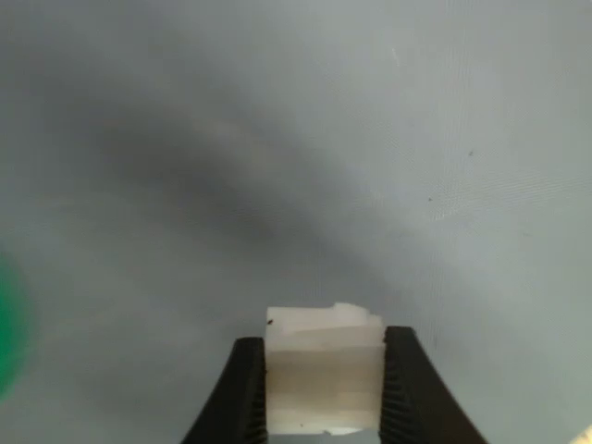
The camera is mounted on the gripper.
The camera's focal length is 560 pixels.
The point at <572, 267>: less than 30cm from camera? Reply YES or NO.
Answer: YES.
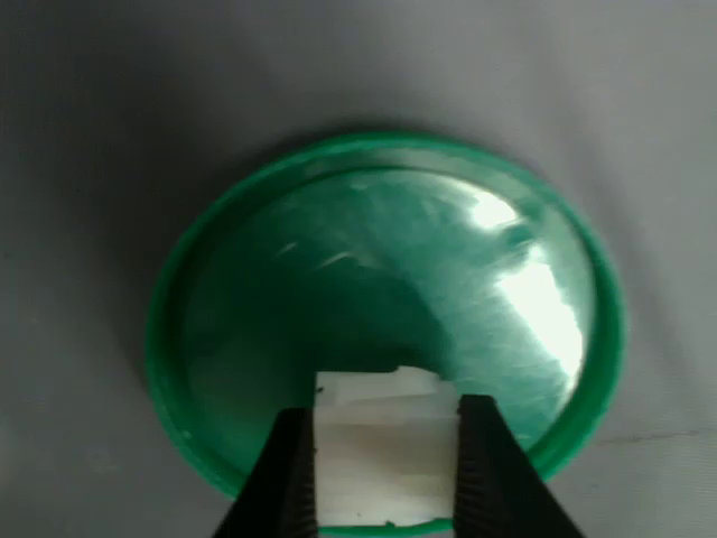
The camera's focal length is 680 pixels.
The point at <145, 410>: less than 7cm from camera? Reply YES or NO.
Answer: NO.
